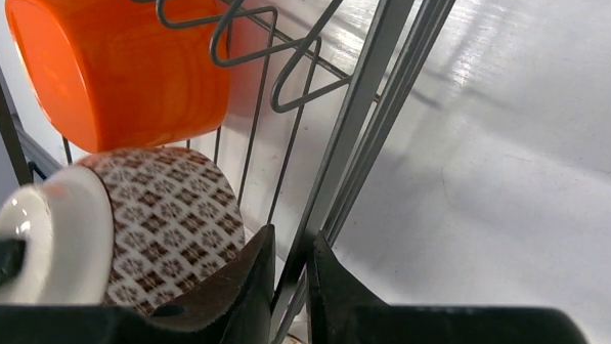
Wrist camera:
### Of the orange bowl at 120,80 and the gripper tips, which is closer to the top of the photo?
The orange bowl at 120,80.

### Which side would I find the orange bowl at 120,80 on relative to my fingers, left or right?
Left.

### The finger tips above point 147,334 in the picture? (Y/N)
Y.

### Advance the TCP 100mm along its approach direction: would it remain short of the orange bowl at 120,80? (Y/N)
N.

